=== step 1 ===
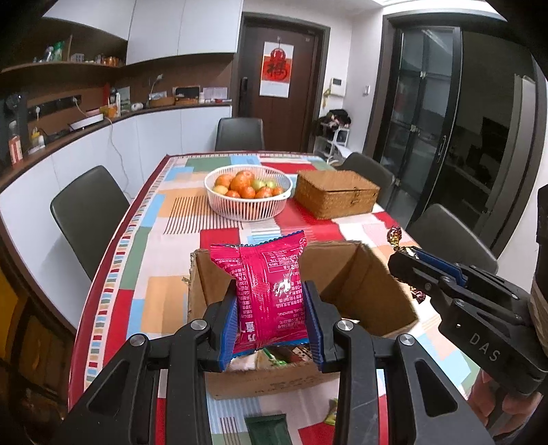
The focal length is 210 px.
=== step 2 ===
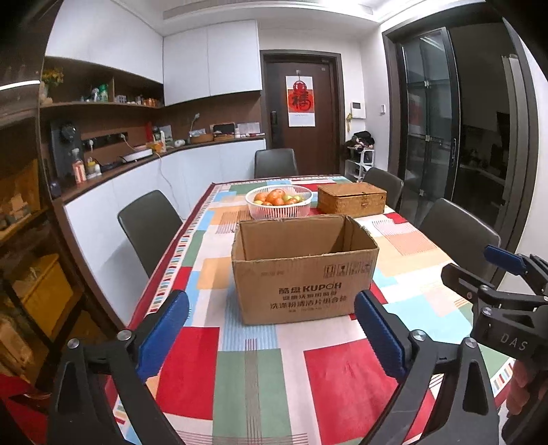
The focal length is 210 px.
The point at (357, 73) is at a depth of 1.88 meters.
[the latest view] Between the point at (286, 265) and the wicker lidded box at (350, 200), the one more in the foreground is the point at (286, 265).
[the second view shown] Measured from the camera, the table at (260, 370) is 0.29 meters away.
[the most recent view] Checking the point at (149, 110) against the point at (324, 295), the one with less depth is the point at (324, 295).
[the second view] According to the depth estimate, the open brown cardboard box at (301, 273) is 0.31 meters from the camera.
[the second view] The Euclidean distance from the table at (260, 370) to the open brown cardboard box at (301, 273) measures 0.17 meters.
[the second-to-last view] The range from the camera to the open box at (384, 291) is 0.24 meters.
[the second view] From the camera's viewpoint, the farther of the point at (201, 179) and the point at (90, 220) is the point at (201, 179).
